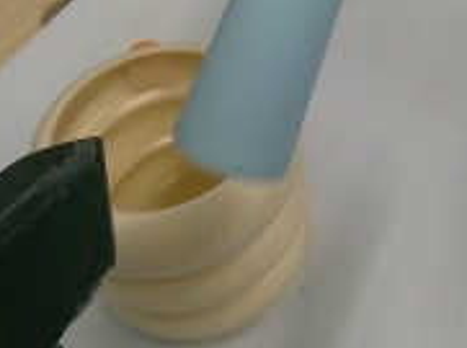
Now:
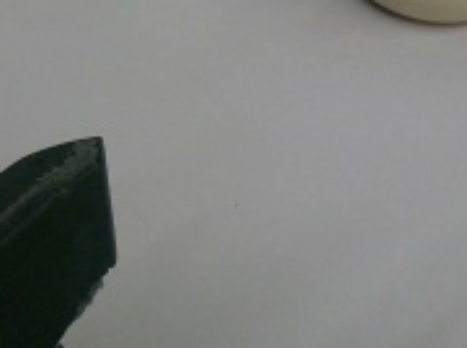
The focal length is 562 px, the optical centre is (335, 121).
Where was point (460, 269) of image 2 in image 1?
out of view
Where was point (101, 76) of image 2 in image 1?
out of view
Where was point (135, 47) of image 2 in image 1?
out of view
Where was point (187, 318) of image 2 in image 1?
out of view
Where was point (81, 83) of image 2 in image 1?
out of view
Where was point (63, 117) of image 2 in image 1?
out of view
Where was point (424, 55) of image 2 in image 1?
out of view
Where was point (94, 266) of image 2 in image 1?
on the gripper
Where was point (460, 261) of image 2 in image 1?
out of view
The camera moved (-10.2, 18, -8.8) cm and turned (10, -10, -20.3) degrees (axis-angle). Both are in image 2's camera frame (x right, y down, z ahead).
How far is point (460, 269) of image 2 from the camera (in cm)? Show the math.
In image 1: out of view, so can't triangulate
Estimated depth ≈ 21.3 cm
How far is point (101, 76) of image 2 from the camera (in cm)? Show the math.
In image 1: out of view, so can't triangulate
Estimated depth ≈ 27.0 cm
